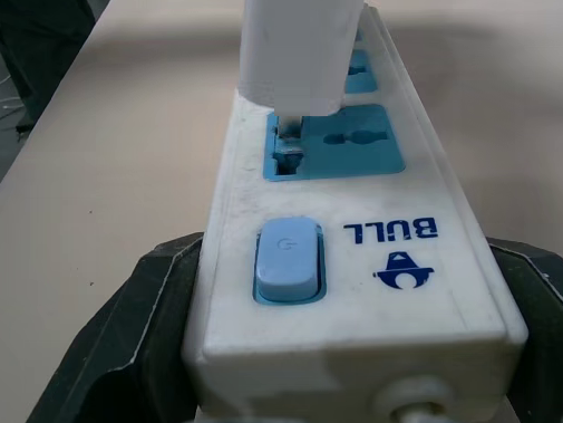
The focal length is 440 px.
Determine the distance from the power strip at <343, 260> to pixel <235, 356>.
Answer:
0.9 inches
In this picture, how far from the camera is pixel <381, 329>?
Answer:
2.6 inches
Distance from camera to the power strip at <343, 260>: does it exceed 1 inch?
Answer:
yes
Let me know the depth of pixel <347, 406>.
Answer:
2.8 inches
